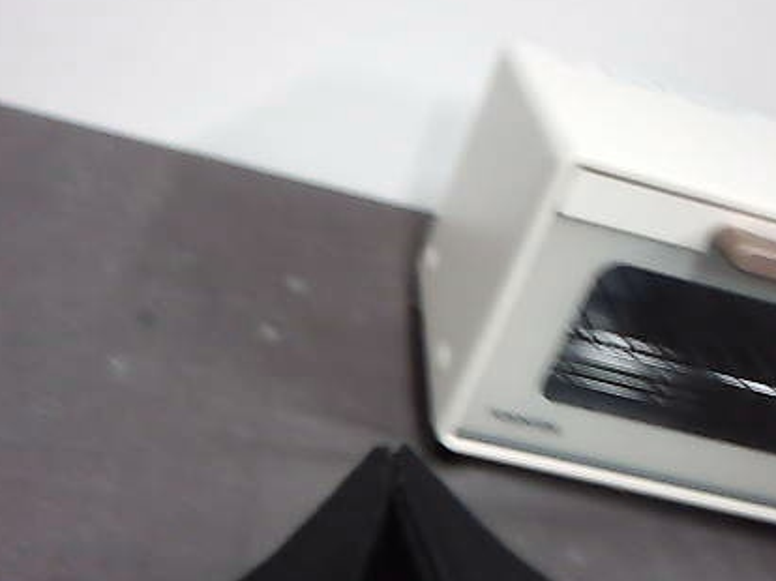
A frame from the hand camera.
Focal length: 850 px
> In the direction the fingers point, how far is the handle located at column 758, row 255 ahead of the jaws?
Around 0.251 meters forward.
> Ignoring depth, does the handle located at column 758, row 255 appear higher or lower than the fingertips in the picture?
The handle located at column 758, row 255 is higher in the picture.
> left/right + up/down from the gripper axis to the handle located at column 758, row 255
It's 0.159 meters to the right and 0.040 meters down in the gripper's frame.
